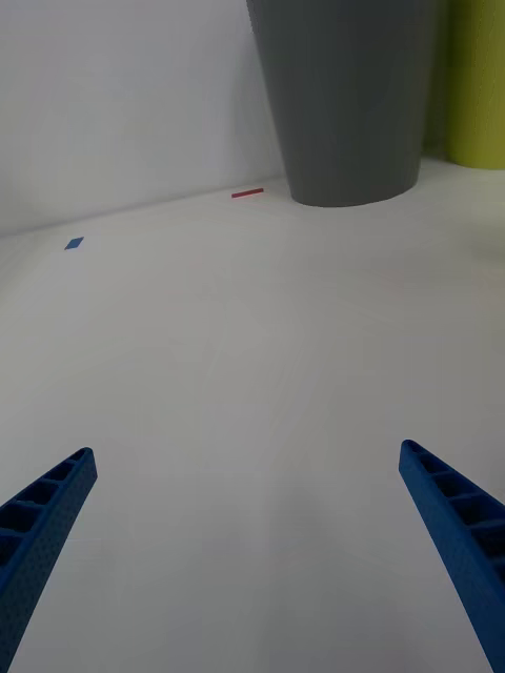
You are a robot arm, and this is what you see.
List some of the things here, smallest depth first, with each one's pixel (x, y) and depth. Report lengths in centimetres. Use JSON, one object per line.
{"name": "gray cup", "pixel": [347, 81], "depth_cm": 38.9}
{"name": "yellow-green cup", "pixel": [476, 111], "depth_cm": 46.0}
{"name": "blue tape piece", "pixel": [75, 243], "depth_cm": 55.2}

